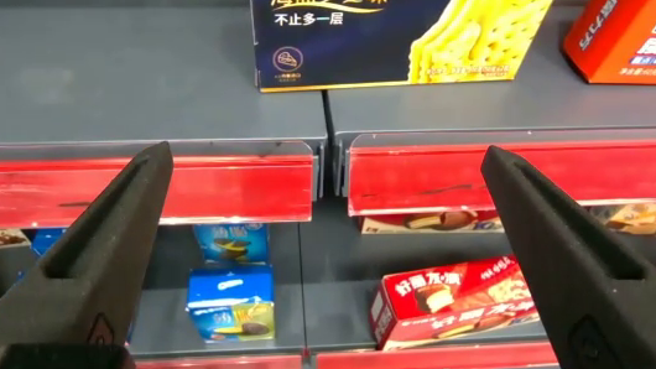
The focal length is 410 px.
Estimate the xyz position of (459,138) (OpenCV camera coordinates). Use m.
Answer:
(0.071, -0.025, 0.222)

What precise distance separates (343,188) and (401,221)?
0.399 metres

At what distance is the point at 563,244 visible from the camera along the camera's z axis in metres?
0.090

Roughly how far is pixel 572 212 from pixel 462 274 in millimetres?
428

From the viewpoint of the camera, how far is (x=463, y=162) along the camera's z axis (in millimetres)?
219

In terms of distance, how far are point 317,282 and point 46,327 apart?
532 millimetres

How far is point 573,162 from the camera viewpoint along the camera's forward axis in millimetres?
229

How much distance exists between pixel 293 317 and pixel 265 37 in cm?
42.8

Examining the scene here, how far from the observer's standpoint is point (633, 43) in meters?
0.235

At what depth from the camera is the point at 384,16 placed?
0.689 ft

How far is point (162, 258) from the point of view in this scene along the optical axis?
579 millimetres

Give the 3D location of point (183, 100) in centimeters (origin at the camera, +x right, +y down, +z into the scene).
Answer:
(-8.4, -4.9, 22.9)

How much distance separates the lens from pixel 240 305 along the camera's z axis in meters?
0.448

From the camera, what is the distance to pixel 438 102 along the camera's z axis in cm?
23.7

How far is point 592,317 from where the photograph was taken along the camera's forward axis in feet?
0.267

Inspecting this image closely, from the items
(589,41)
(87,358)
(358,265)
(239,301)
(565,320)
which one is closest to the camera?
(87,358)

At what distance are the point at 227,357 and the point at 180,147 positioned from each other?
39.2 cm

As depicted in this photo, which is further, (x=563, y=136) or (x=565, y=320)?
(x=563, y=136)

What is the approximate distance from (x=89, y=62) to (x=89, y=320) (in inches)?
9.04

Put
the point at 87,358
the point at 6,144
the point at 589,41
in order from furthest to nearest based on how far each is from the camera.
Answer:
the point at 589,41, the point at 6,144, the point at 87,358

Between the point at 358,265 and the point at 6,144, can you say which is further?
the point at 358,265

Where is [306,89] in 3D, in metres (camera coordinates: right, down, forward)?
(-0.013, -0.056, 0.237)

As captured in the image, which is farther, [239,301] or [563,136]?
[239,301]
